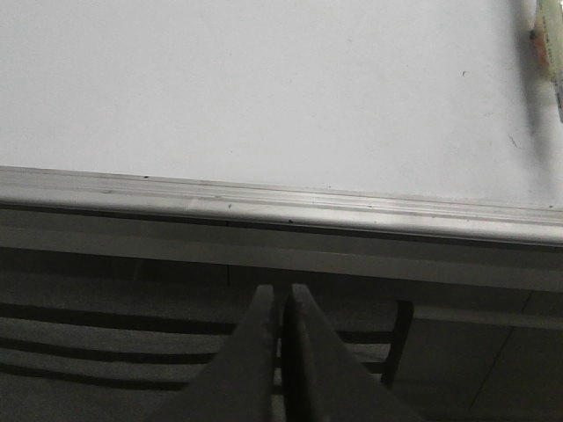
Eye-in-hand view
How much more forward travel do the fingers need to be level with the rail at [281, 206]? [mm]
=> approx. 122 mm
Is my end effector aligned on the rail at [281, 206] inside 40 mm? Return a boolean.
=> true
